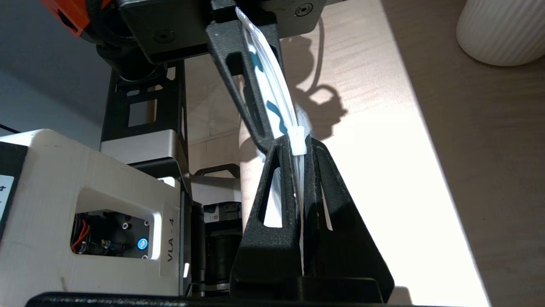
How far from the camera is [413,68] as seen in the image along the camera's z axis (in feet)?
1.02

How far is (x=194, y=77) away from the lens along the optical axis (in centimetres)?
149.5

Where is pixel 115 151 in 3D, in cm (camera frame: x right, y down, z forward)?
(-27.7, -0.3, 47.6)

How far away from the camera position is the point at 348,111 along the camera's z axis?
310 millimetres

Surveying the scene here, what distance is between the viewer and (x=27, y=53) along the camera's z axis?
78.9cm

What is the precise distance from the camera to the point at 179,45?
0.17 meters

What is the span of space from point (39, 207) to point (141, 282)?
0.508ft

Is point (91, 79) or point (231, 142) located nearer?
point (91, 79)

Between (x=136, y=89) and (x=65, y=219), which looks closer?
(x=65, y=219)

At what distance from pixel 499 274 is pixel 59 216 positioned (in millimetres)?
367

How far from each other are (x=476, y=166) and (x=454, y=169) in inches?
0.77

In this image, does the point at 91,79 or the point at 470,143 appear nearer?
the point at 470,143

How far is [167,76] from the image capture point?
0.54 metres

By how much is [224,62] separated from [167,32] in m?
0.04

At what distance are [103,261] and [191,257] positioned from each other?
18.7cm

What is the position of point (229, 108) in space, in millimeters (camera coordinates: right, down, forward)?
(-220, -223, 1349)

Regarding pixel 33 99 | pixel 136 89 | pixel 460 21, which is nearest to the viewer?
pixel 460 21

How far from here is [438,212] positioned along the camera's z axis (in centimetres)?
24.9

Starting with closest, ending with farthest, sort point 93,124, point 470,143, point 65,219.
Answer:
point 65,219
point 470,143
point 93,124

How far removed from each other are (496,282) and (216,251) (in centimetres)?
76.4

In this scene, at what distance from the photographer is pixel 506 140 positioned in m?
0.26

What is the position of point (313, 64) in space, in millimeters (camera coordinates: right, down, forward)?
(50, -113, 348)

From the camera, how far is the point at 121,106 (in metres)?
0.53
